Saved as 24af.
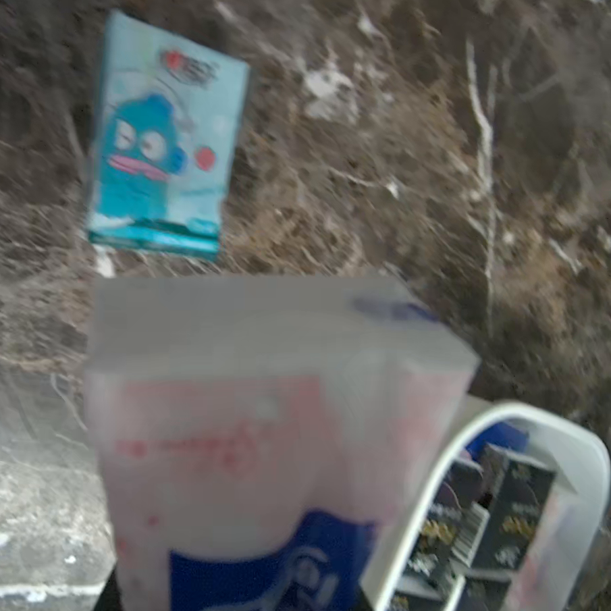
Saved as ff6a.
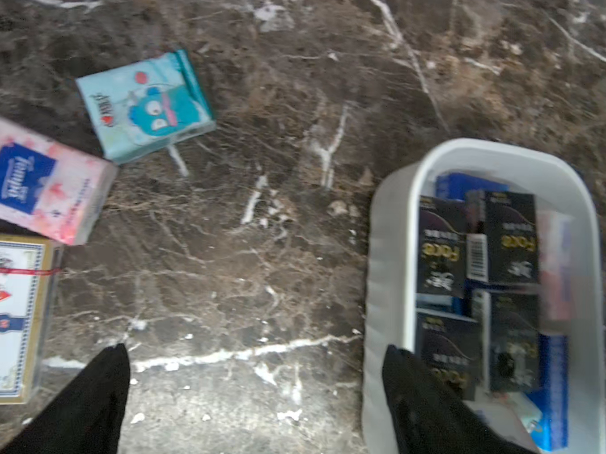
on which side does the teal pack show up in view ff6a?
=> left
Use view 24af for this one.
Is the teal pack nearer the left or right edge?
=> left
